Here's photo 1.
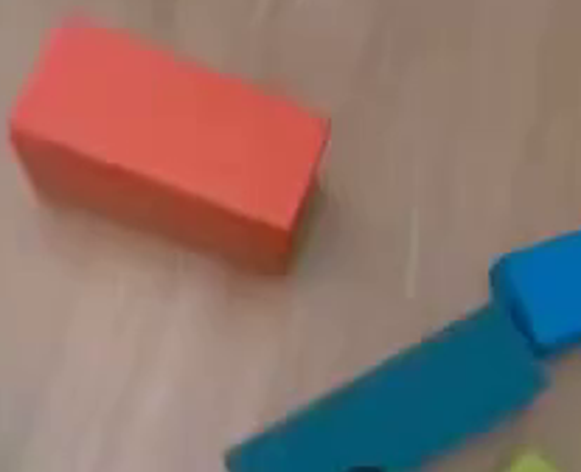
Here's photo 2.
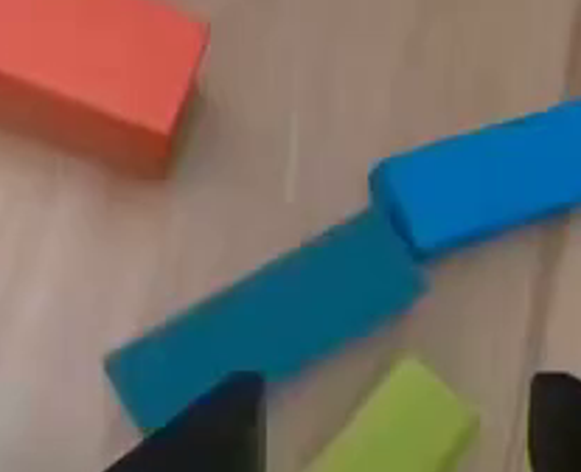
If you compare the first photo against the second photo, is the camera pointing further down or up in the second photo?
Down
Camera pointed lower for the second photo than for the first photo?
Yes
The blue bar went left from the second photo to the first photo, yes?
No
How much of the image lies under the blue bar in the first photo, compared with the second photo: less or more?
Less
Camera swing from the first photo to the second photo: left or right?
Right
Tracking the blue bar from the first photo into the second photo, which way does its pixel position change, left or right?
Left
